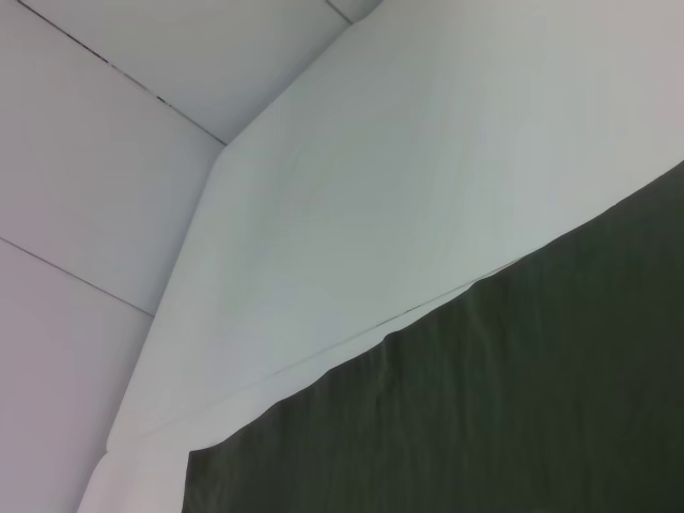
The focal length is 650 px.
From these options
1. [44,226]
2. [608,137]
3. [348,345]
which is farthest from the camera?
[44,226]

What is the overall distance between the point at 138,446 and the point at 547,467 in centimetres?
61.1

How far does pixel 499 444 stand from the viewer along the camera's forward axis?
0.356 m

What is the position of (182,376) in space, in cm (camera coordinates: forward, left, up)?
(80.9, 20.7, -14.6)

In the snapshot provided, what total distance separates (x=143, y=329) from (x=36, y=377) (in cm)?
17.4

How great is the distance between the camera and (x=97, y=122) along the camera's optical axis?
3.632 ft

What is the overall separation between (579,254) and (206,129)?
98.2 centimetres

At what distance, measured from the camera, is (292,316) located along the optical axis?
64.2cm

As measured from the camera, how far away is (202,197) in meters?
1.179

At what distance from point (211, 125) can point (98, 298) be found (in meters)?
0.405

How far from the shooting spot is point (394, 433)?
43.0 cm

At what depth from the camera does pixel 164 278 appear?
1087mm

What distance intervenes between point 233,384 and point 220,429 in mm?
49

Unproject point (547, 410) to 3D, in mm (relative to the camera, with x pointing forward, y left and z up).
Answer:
(341, -104, -79)

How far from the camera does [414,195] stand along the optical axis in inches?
22.49

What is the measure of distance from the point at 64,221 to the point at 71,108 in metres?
0.207

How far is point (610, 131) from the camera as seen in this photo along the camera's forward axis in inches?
16.29

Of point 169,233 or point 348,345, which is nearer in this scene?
point 348,345

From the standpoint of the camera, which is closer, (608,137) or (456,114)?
(608,137)

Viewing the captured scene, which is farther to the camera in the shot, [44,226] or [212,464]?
[44,226]

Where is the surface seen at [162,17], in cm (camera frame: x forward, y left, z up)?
(105.6, 29.9, 39.1)

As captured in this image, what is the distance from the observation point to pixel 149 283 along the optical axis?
1.066 meters

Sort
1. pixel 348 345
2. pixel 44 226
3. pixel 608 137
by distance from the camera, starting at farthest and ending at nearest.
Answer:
pixel 44 226 > pixel 348 345 > pixel 608 137
